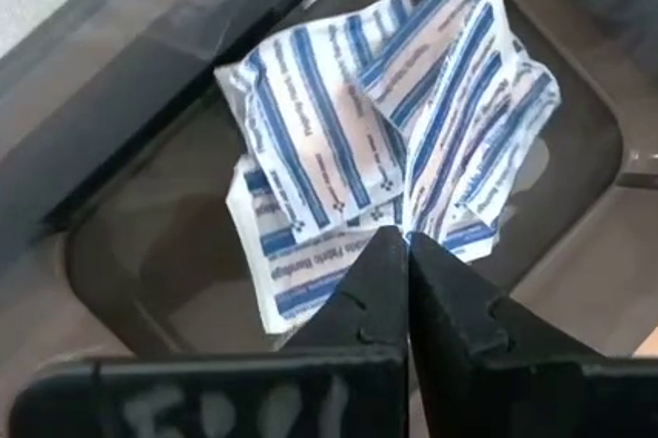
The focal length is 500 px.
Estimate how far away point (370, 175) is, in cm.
16.0
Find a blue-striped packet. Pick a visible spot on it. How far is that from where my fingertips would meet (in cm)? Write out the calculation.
Where the fingertips would meet: pixel (410, 253), depth ≈ 11.0 cm
Blue-striped packet: pixel (327, 150), depth ≈ 16.0 cm
Forward = object depth - fingertip depth = 16.0 - 11.0 = 5.0 cm
Right of the fingertips ≈ -2.2 cm
Down from the fingertips ≈ -2.4 cm
Total distance = sqrt(forward^2 + right^2 + down^2) = sqrt(5.0^2 + (-2.2)^2 + (-2.4)^2) = 6.0 cm
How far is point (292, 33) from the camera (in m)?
0.163
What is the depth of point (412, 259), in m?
0.090
